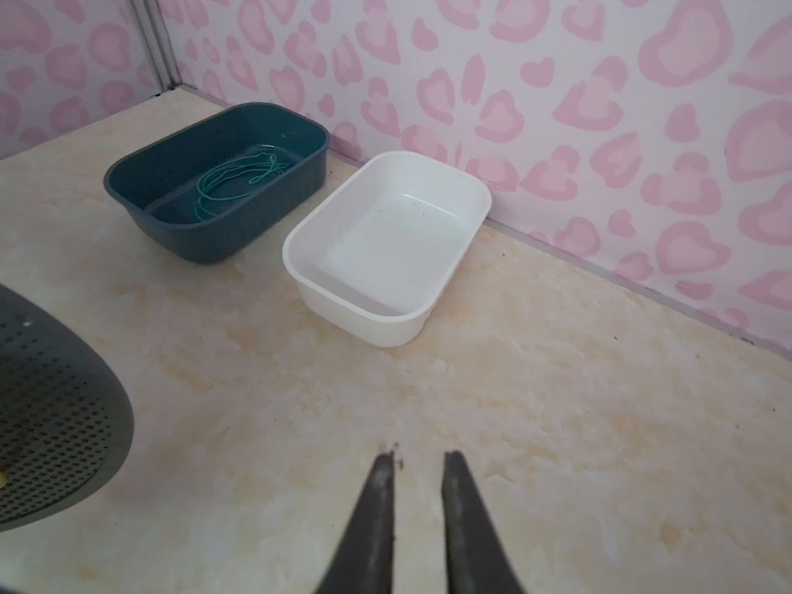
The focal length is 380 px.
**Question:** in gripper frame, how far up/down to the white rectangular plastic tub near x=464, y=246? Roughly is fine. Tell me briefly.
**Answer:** Move the gripper 0.08 m down.

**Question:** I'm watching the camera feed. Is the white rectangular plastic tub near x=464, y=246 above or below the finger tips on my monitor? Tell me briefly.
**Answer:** The white rectangular plastic tub near x=464, y=246 appears above the finger tips in the picture.

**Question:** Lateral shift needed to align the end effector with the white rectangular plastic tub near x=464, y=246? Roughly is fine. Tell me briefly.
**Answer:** Probably 0.05 m right.

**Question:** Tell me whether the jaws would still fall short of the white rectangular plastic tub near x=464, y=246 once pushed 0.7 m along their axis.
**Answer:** No

